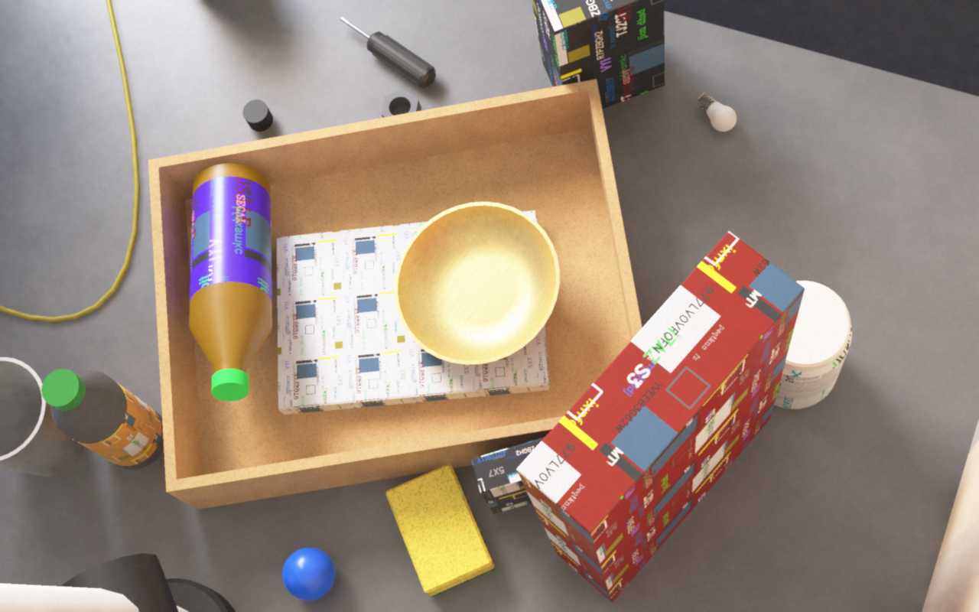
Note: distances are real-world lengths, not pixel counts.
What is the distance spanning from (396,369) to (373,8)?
372mm

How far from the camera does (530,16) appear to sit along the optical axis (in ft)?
4.29

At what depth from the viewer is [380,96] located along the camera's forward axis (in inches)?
51.14

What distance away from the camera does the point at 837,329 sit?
3.442ft

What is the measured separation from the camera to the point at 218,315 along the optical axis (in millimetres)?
1133

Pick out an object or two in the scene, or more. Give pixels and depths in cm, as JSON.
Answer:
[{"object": "bottle", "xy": [231, 272], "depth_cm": 115.2}, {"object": "cup", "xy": [22, 420], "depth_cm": 122.2}]

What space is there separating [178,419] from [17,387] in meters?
0.15

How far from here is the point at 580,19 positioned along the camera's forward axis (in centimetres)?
111.6

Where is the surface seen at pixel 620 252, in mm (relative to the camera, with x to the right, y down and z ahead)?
(108, -44, 1138)

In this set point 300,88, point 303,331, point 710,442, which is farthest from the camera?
point 300,88

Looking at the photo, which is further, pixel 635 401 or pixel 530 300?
pixel 530 300

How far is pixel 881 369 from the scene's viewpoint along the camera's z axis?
1.16 meters

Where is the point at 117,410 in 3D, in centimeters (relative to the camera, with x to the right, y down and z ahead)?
(-29.7, 8.3, 110.6)

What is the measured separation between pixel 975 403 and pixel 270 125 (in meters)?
0.68

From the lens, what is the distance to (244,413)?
1209 mm

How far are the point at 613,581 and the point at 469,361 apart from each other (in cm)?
22.5

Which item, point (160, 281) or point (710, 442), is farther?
point (160, 281)

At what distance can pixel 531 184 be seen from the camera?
1247 millimetres
